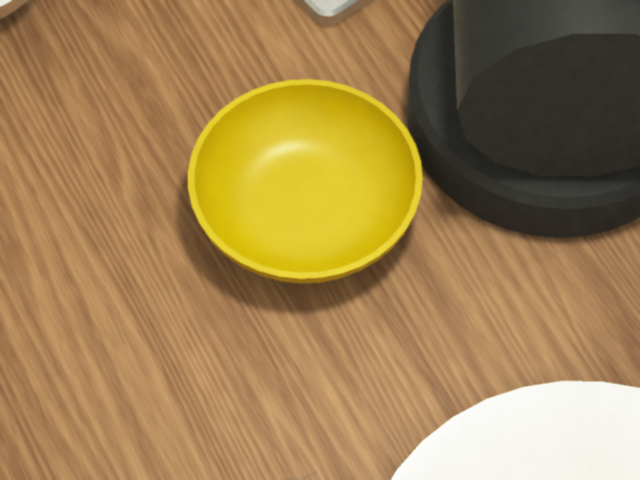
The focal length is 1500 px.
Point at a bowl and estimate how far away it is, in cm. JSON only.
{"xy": [305, 180], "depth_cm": 73.4}
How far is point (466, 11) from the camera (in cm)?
65.1
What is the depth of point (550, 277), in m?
0.712
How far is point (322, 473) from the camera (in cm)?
66.3
